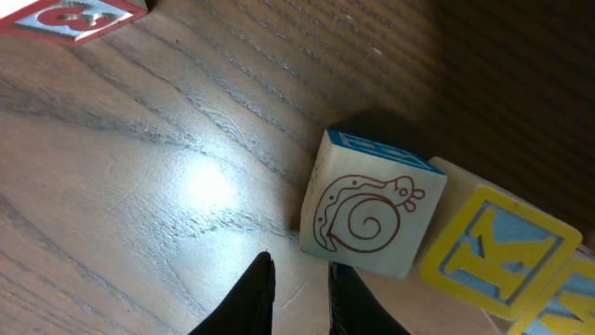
which is closer to the gripper fingertips, the red cube near column 60, row 21 or the white snail block near column 375, row 186?
white snail block

Seen in the photo, is the whitish block near column 498, row 247 positioned left or right of the white snail block near column 375, row 186?
right

To get the whitish block near column 498, row 247 onto the red cube near column 60, row 21, is the required image direction down or up?
up

